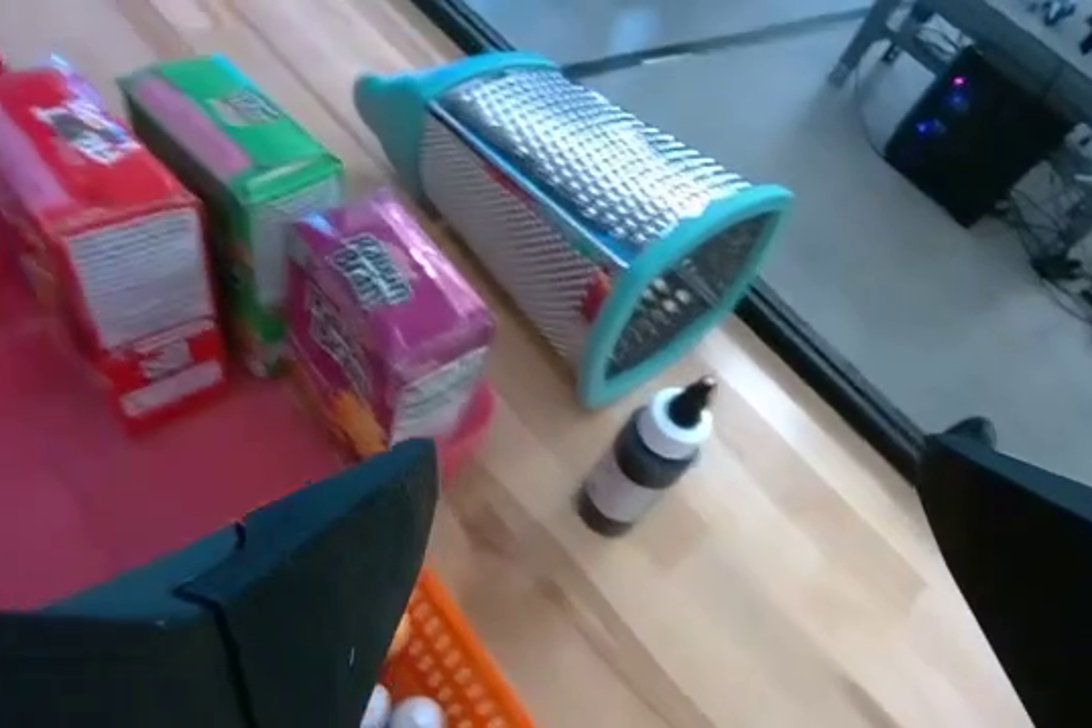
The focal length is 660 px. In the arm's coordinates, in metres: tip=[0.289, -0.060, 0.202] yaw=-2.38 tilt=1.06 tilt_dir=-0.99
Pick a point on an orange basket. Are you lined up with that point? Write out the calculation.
Orange basket: at (440, 668)
Where the gripper would land if lowered straight down: (497, 712)
Gap right in the image ≈ -0.028 m
Gap up in the image ≈ 0.007 m
Image right, in the arm's axes = (cos(yaw), sin(yaw)) = (cos(-2.38), sin(-2.38)) = (-0.724, -0.690)
Image up, in the arm's axes = (-sin(yaw), cos(yaw)) = (0.690, -0.724)
Move = gap right × image right + gap up × image up = -0.028 × (-0.724, -0.690) + 0.007 × (0.690, -0.724) = (0.025, 0.014) m
Target = tip + move = (0.289, -0.060) + (0.025, 0.014) = (0.314, -0.046) m
Distance to move = √(0.025² + 0.014²) = 0.029 m
Lined up (within 0.02 m)? 0.029 ≥ 0.02, so no
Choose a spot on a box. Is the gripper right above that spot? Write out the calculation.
Box: at (389, 320)
Where the gripper would land if lowered straight down: (497, 712)
Gap right in the image ≈ -0.066 m
Gap up in the image ≈ 0.090 m
Image right, in the arm's axes = (cos(yaw), sin(yaw)) = (cos(-2.38), sin(-2.38)) = (-0.724, -0.690)
Image up, in the arm's axes = (-sin(yaw), cos(yaw)) = (0.690, -0.724)
Move = gap right × image right + gap up × image up = -0.066 × (-0.724, -0.690) + 0.090 × (0.690, -0.724) = (0.110, -0.020) m
Target = tip + move = (0.289, -0.060) + (0.110, -0.020) = (0.399, -0.080) m
Distance to move = √(0.110² + (-0.020)²) = 0.112 m
Lined up (within 0.02 m)? 0.112 ≥ 0.02, so no
